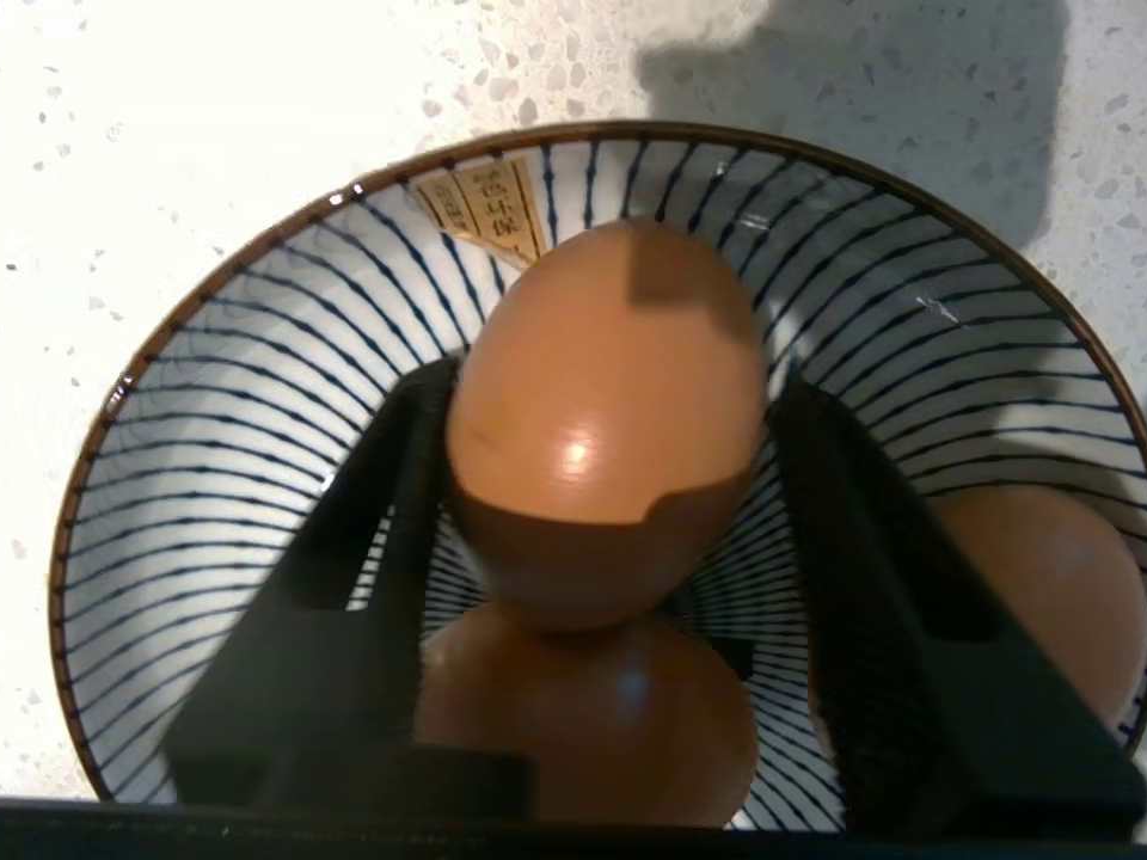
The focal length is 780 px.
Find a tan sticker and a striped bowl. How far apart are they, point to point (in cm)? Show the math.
Tan sticker: at (478, 198), depth ≈ 11.6 cm
Striped bowl: at (914, 318), depth ≈ 13.3 cm
Offset across the image ≈ 7.5 cm
Depth offset = 13.3 - 11.6 = 1.7 cm
Distance = √(offset across the image² + depth offset²) = √(7.5² + 1.7²) = 7.7 cm
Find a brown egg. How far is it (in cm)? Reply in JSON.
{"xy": [606, 410], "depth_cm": 9.4}
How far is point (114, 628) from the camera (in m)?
0.131
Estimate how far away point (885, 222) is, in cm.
12.4
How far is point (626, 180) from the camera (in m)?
0.119
